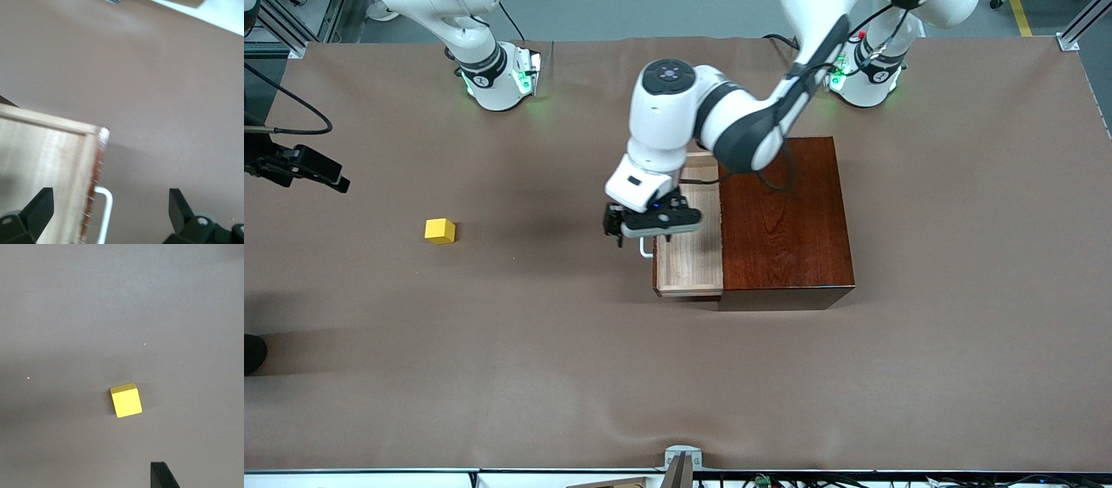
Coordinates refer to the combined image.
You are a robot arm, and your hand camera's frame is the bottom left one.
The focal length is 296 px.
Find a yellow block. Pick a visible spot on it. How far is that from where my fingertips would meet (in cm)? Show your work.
Where the fingertips would meet: pixel (63, 468), depth ≈ 16.4 cm
Yellow block: pixel (126, 399), depth ≈ 55.7 cm
Forward = object depth − fingertip depth = 55.7 − 16.4 = 39.3 cm
Right of the fingertips ≈ 9.3 cm
Down from the fingertips ≈ 1.3 cm
Straight-line distance = √(forward² + right² + down²) = √(39.3² + 9.3² + 1.3²) = 40.4 cm
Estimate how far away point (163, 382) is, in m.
0.598
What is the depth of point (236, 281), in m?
0.561
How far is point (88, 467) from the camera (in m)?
0.633
